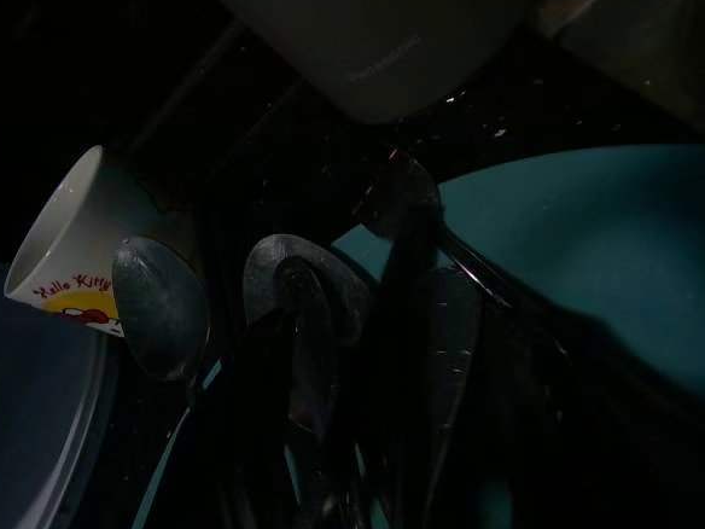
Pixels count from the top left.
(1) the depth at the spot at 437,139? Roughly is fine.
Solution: Somewhere near 0.21m.
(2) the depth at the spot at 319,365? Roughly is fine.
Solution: Somewhere near 0.12m.
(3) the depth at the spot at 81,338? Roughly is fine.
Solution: Somewhere near 0.30m.
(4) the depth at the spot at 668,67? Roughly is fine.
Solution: Somewhere near 0.19m.
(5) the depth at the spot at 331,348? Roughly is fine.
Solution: Somewhere near 0.13m.
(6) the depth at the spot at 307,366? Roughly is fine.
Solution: Somewhere near 0.13m.
